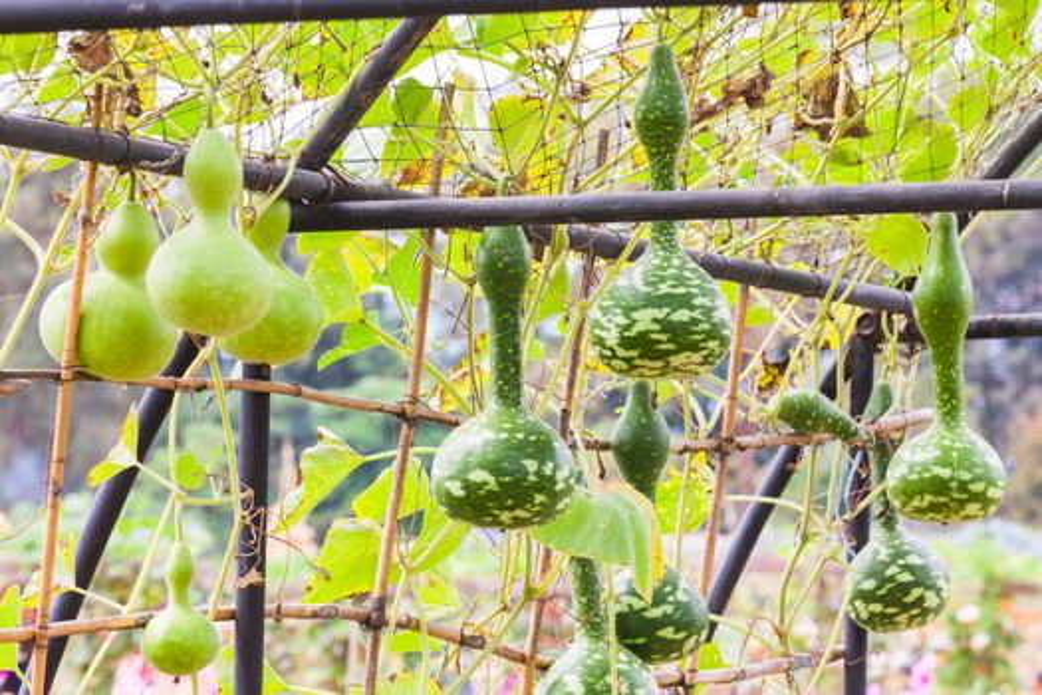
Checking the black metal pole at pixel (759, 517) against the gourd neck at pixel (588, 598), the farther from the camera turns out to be the black metal pole.
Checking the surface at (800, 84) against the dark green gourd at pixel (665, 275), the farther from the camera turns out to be the surface at (800, 84).
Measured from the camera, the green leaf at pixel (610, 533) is 2.29 meters away.
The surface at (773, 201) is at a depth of 2.15 meters.
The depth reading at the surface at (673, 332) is 2.31 meters.
